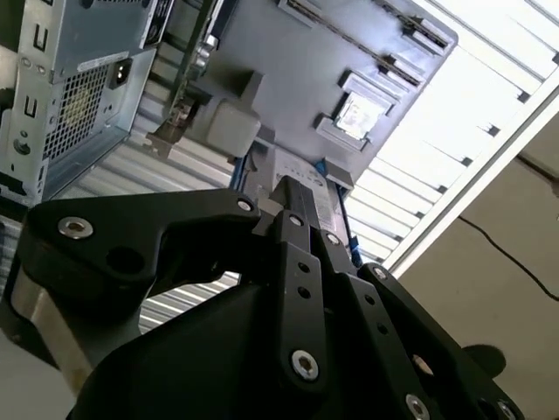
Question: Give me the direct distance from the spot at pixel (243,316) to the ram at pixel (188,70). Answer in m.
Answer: roughly 0.229 metres

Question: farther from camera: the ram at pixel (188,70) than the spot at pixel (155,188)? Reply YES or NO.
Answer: NO

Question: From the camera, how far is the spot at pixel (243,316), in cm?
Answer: Maybe 7.7 centimetres.

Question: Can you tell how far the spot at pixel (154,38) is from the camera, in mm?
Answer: 293 millimetres or so.

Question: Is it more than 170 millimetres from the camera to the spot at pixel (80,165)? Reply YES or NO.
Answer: YES

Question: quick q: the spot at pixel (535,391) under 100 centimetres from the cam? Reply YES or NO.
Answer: NO

